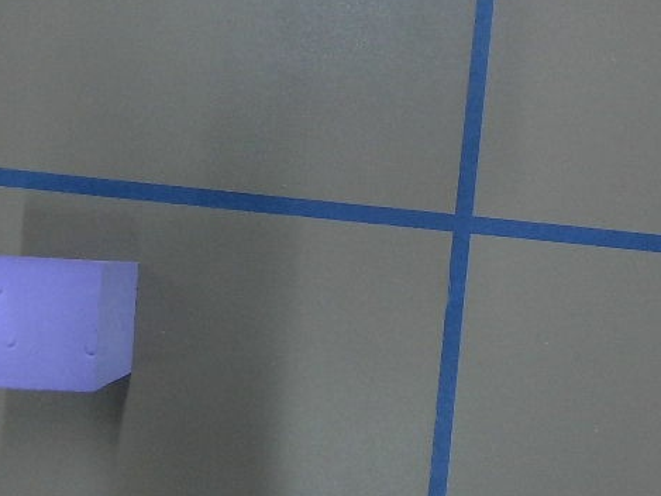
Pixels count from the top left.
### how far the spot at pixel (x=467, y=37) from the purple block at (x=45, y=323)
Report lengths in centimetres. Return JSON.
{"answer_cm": 27.0}

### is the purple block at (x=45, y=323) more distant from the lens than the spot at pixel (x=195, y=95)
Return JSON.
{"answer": false}

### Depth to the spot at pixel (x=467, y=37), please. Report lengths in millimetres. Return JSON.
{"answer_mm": 370}

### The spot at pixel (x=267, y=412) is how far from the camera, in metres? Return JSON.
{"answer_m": 0.364}

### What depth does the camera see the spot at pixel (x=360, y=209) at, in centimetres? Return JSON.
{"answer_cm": 36.7}

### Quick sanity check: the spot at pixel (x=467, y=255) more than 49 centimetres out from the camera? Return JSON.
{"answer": false}

